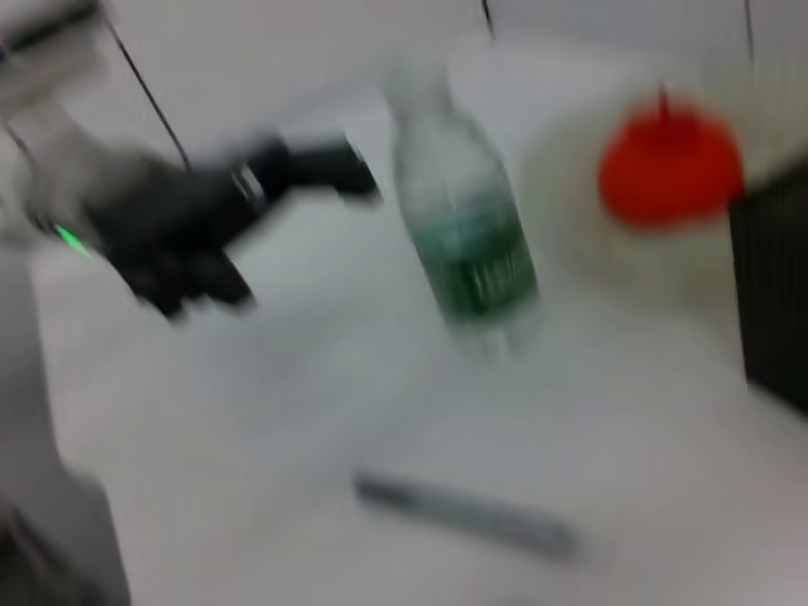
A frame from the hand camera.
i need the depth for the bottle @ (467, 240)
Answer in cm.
38.7cm
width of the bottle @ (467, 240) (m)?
0.057m
